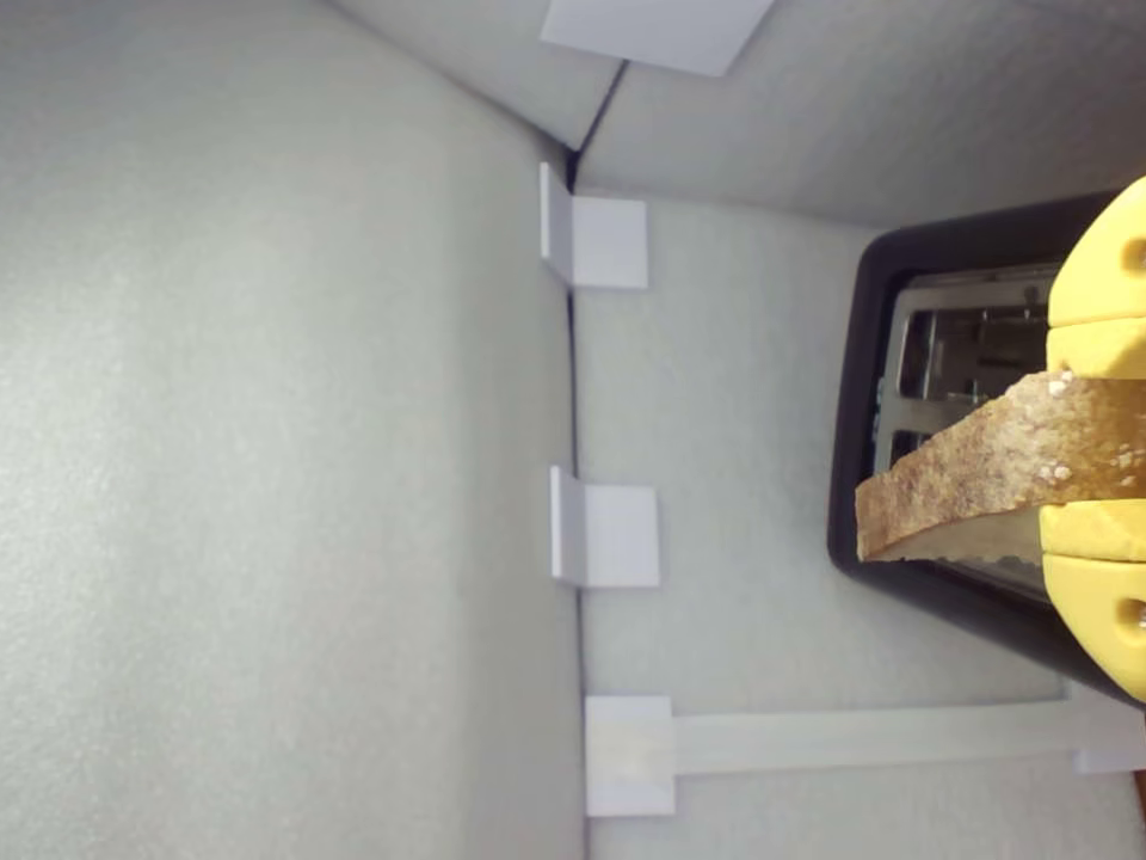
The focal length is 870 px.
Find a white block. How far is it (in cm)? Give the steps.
Location: (692, 49)
Opposite edges: (542, 38), (749, 38)
Size in pixels = 749 - 542 = 207 px
Real size ≈ 12.8 cm
Distance = focal length * real size / size in pixels = 870 * 12.8 / 207 = 53.8 cm
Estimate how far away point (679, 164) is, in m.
0.67
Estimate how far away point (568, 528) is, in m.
0.59
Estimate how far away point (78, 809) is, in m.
0.29
